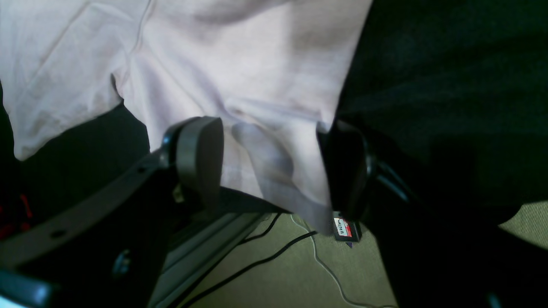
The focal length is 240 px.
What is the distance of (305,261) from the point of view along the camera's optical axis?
102.9 centimetres

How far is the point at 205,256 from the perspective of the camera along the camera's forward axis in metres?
0.36

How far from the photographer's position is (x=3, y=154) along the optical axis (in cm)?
39.0

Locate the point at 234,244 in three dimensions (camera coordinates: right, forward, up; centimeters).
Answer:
(-7.1, 42.2, -16.1)

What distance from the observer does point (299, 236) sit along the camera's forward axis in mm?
1006

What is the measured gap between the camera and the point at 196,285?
355mm

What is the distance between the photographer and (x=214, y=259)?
380 millimetres

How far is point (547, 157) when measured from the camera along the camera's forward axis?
80mm

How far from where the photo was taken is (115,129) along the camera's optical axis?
20.5 centimetres

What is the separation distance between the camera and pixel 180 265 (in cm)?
33.0
